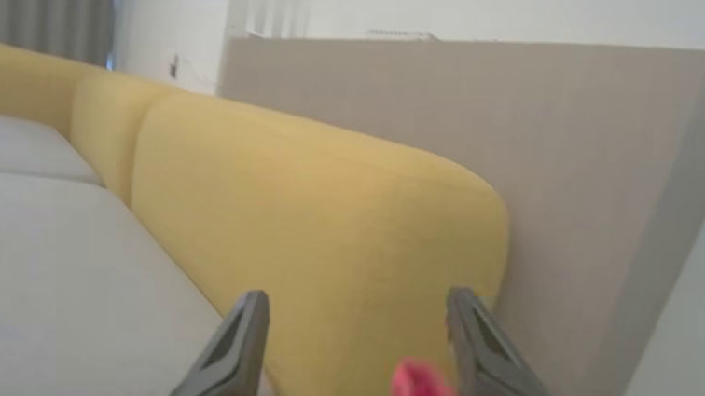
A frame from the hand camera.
- Depth reading at point (644, 173)? Give it in millimetres. A rough figure will do.
- Approximately 618 mm
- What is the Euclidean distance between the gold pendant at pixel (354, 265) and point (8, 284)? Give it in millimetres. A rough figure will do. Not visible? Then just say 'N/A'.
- N/A
- Find the distance between point (262, 177) and the camera. Give it in millimetres. A rough figure will do.
- Approximately 772 mm
- distance from camera to the beige panel at pixel (551, 188)? Give it in millimetres. A rough figure will do. Not visible? Then just say 'N/A'.
- Approximately 717 mm
